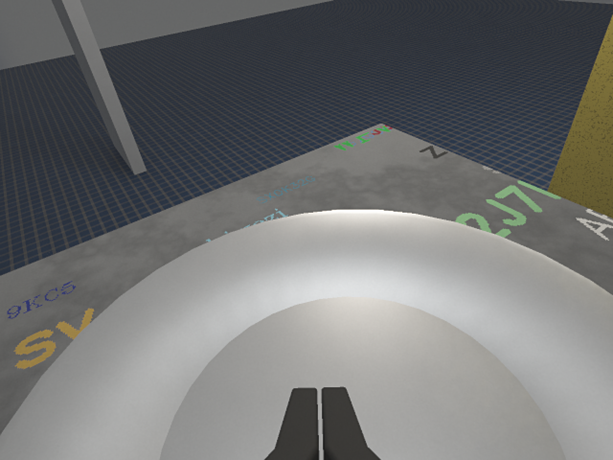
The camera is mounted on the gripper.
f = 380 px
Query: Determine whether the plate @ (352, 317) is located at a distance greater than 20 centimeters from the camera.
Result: no
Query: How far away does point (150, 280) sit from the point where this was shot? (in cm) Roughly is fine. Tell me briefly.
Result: Seen from the camera, point (150, 280) lies at a depth of 14 centimeters.
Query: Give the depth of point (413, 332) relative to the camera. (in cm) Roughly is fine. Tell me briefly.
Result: Seen from the camera, point (413, 332) lies at a depth of 13 centimeters.
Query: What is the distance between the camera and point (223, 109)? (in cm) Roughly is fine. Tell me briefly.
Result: The camera sees point (223, 109) at a depth of 218 centimeters.
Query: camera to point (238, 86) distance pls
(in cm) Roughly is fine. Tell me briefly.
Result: Point (238, 86) is at a depth of 249 centimeters.
